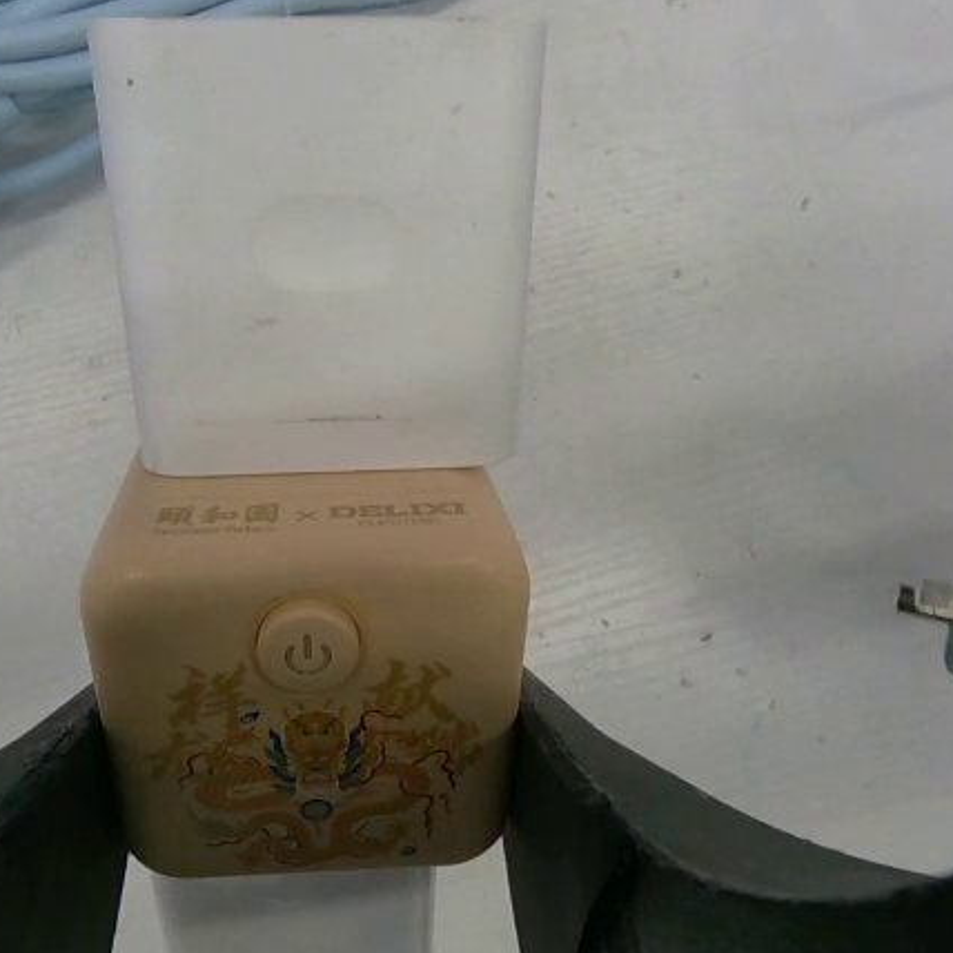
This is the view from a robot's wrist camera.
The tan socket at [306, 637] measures 5.3 cm across.
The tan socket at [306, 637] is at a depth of 10.4 cm.
